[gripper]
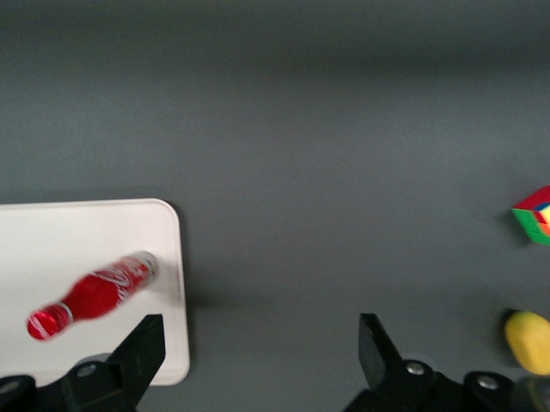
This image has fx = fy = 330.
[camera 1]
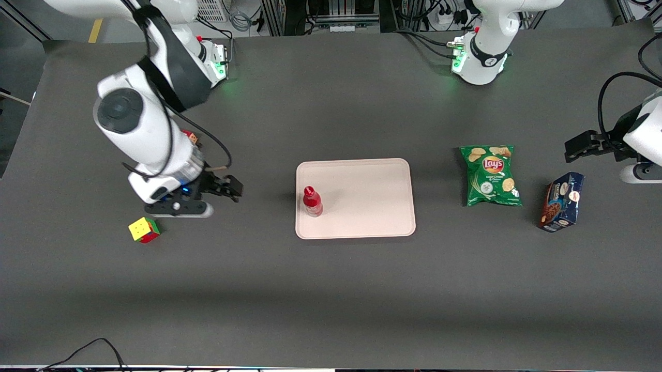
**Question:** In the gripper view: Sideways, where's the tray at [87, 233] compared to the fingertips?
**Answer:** With respect to the gripper tips, the lateral displacement of the tray at [87, 233] is 10.4 inches to the left.

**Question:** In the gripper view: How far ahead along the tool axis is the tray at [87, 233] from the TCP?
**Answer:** Moving straight along its axis, the tool tip reaches the level of the tray at [87, 233] after 12.2 inches.

